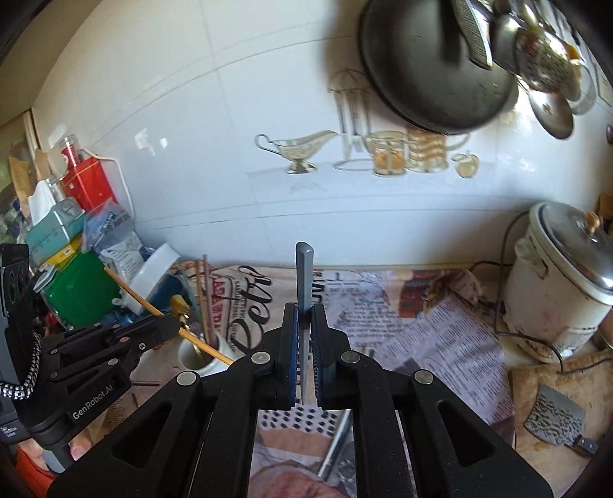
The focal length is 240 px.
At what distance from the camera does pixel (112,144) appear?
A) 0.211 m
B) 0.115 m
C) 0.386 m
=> C
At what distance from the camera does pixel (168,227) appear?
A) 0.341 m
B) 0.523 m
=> B
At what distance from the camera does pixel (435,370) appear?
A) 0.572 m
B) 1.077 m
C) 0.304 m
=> C
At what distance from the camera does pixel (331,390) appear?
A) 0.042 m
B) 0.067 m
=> B
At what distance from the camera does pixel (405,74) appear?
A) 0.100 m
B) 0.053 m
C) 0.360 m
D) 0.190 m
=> D
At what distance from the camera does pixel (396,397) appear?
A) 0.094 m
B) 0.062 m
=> B
